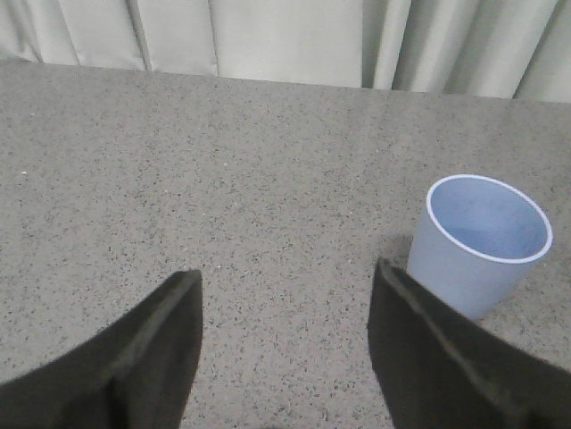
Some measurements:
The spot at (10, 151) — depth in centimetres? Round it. 45cm
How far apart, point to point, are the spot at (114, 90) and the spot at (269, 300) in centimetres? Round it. 35cm
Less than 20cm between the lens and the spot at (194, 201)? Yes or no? no
